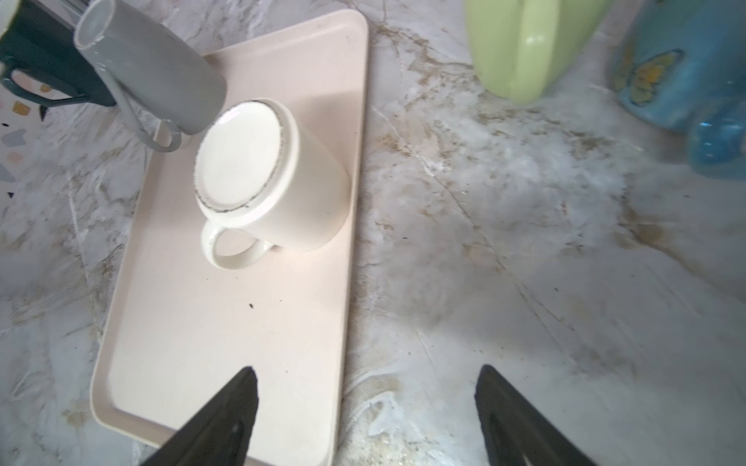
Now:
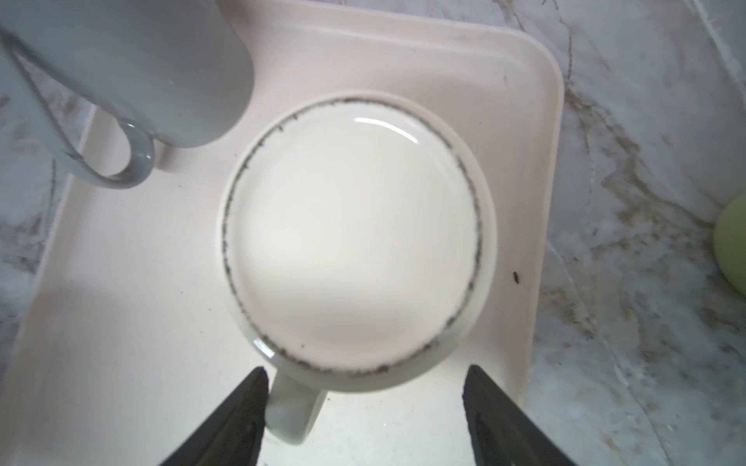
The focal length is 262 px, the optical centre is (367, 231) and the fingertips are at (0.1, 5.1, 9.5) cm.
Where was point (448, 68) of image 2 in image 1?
[316, 44]
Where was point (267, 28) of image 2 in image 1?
[232, 64]
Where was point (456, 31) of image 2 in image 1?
[315, 24]
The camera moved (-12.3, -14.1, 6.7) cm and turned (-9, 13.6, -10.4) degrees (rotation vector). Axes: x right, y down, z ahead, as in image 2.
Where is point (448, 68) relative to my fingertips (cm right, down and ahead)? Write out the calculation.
Match in image 1: (316, 44)
Lens distortion: small
With the camera's turn undone = (316, 44) rotated by (9, -13.6, 10.4) degrees = (282, -58)
Parallax in x = 282 - 448 = -166 px
Pixels from centre = 282 - 367 = -85 px
Depth = (focal length * move right - pixels from centre * move ahead) / parallax = (262 * (-12.3) - (-85) * 6.7) / (-166) = (-3222.6 - (-569.5)) / (-166) = -2653.1 / (-166) = 16.0 cm
Right of the camera ≈ 4.9 cm
Down from the camera ≈ -9.3 cm
Offset = (right, down, depth) - fingertips = (4.9, -9.3, 16.0) - (0.1, 5.1, 9.5) = (4.8, -14.4, 6.5) cm
Is that point where the fingertips would close? no
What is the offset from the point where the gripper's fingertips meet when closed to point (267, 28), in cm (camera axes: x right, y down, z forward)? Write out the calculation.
Match in image 1: (232, 64)
Lens distortion: small
With the camera's turn undone = (232, 64) rotated by (9, -13.6, 10.4) degrees = (162, -76)
Parallax in x = 162 - 267 = -105 px
Pixels from centre = 162 - 367 = -205 px
Depth = (focal length * move right - pixels from centre * move ahead) / parallax = (262 * (-12.3) - (-205) * 6.7) / (-105) = (-3222.6 - (-1373.5)) / (-105) = -1849.1 / (-105) = 17.6 cm
Right of the camera ≈ -6.8 cm
Down from the camera ≈ -12.8 cm
Offset = (right, down, depth) - fingertips = (-6.8, -12.8, 17.6) - (0.1, 5.1, 9.5) = (-6.9, -17.9, 8.1) cm
Is that point where the fingertips would close? no
